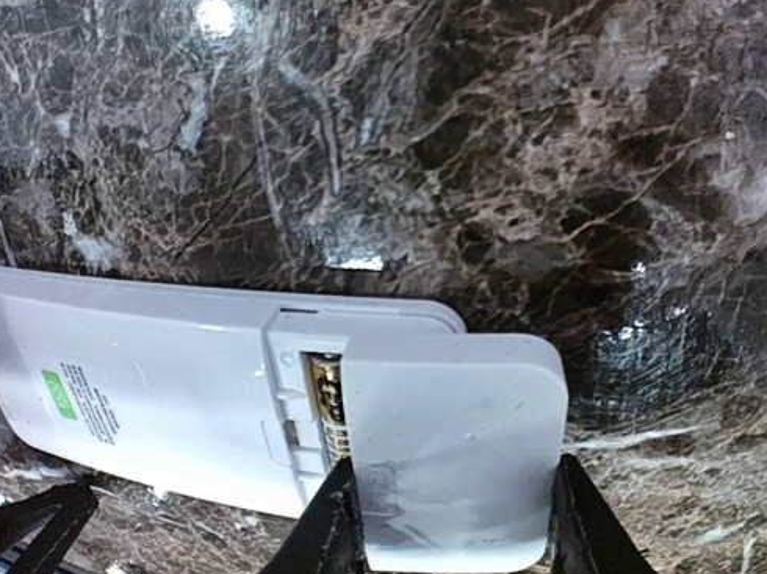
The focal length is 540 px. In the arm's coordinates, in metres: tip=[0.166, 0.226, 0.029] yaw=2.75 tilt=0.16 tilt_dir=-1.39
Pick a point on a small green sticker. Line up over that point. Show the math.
Small green sticker: at (55, 387)
Going straight down, the gripper lands at: (455, 481)
Gap right in the picture ≈ -0.100 m
Gap up in the picture ≈ 0.005 m
Picture right, in the arm's axes = (cos(yaw), sin(yaw)) = (cos(2.75), sin(2.75)) = (-0.924, 0.382)
Picture up, in the arm's axes = (-sin(yaw), cos(yaw)) = (-0.382, -0.924)
Move = gap right * picture right + gap up * picture up = -0.100 * (-0.924, 0.382) + 0.005 * (-0.382, -0.924) = (0.090, -0.043) m
Target = tip + move = (0.166, 0.226) + (0.090, -0.043) = (0.256, 0.183) m
Length of the move = sqrt(0.090^2 + (-0.043)^2) = 0.100 m
Lined up before the move (within 0.02 m)? 0.100 >= 0.02, so no
